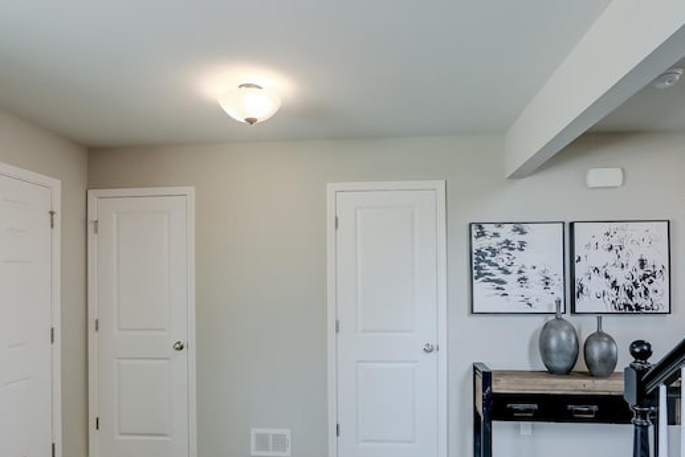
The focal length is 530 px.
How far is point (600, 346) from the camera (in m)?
3.238
